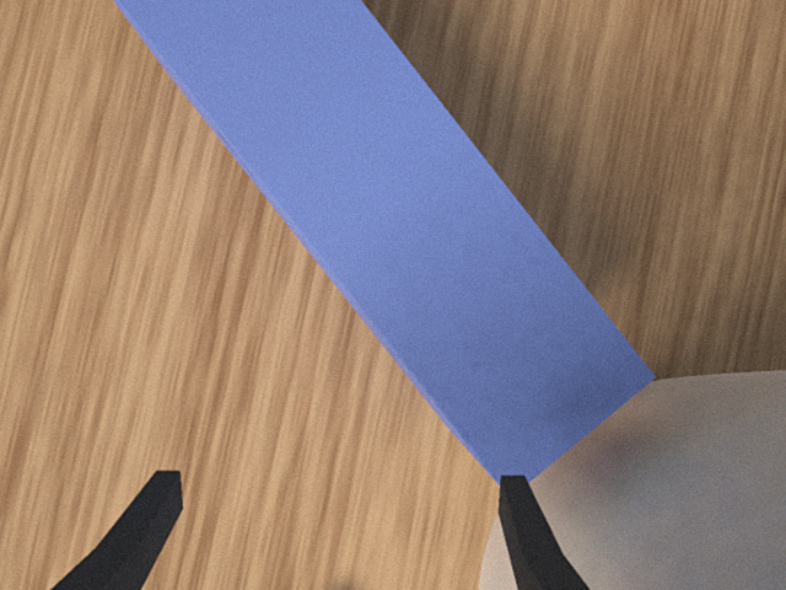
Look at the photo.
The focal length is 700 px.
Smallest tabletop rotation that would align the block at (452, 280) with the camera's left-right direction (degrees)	52°
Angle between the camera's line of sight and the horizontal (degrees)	86°
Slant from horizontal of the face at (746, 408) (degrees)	85°
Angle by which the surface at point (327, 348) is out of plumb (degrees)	90°
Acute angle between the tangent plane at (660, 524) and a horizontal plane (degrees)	86°
